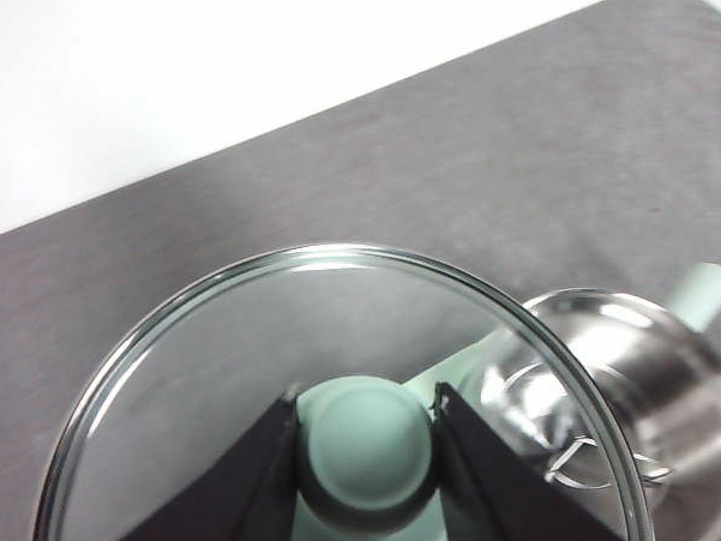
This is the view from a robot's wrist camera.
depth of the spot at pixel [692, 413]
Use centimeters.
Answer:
Approximately 32.3 cm.
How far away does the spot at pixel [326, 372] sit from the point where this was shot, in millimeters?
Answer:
That's 180 mm.
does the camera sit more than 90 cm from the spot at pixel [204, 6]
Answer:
no
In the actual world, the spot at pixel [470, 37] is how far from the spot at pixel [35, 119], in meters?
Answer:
About 0.470 m.
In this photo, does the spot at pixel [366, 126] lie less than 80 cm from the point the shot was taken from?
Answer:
yes
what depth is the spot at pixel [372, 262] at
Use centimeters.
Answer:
It's roughly 17.9 cm from the lens.
